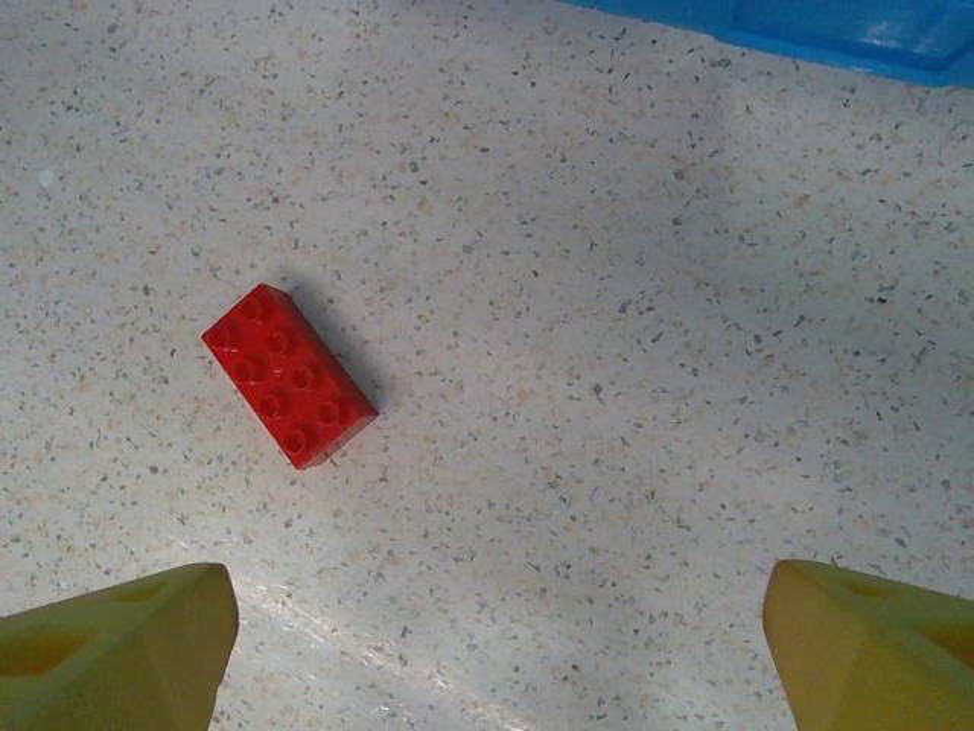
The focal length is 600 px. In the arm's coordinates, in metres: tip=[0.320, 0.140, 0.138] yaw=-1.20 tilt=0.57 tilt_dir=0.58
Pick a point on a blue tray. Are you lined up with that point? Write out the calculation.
Blue tray: at (918, 41)
Going straight down, the gripper lands at: (542, 499)
Gap right in the picture ≈ 0.114 m
Gap up in the picture ≈ 0.137 m
Picture right, in the arm's axes = (cos(yaw), sin(yaw)) = (cos(-1.20), sin(-1.20)) = (0.362, -0.932)
Picture up, in the arm's axes = (-sin(yaw), cos(yaw)) = (0.932, 0.362)
Move = gap right × picture right + gap up × picture up = 0.114 × (0.362, -0.932) + 0.137 × (0.932, 0.362) = (0.169, -0.057) m
New position = tip + move = (0.320, 0.140) + (0.169, -0.057) = (0.489, 0.083) m
Distance to move = √(0.169² + (-0.057)²) = 0.178 m
Lined up (within 0.02 m)? 0.178 ≥ 0.02, so no
